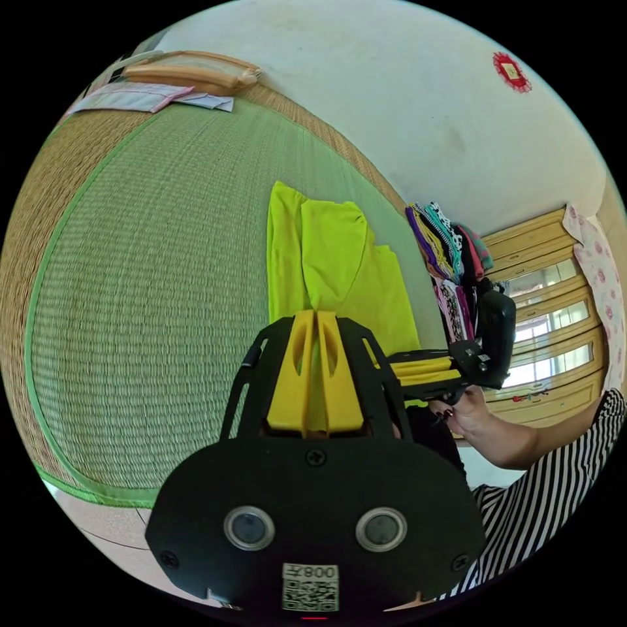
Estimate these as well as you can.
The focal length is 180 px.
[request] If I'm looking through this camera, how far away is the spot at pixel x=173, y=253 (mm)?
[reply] The spot at pixel x=173, y=253 has a depth from the camera of 140 mm.
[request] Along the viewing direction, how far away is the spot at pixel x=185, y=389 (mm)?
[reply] The estimated depth of the spot at pixel x=185, y=389 from the camera is 123 mm.
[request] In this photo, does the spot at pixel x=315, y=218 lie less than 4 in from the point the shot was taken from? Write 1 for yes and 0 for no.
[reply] 0
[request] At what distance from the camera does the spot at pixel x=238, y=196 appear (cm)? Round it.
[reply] Measured from the camera, the spot at pixel x=238, y=196 is 20 cm away.
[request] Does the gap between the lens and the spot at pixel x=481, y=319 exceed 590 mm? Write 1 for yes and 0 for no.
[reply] 1
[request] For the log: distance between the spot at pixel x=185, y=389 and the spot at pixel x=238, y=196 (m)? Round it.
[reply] Measured point to point, the spot at pixel x=185, y=389 and the spot at pixel x=238, y=196 are 0.24 m apart.
